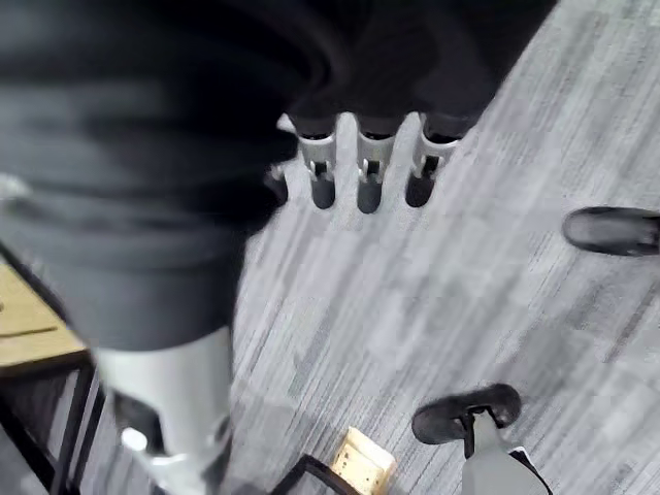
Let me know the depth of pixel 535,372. About 522 mm.
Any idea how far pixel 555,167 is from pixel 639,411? About 404 mm.
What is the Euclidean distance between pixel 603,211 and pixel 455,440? About 460 mm.
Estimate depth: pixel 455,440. About 574 mm.
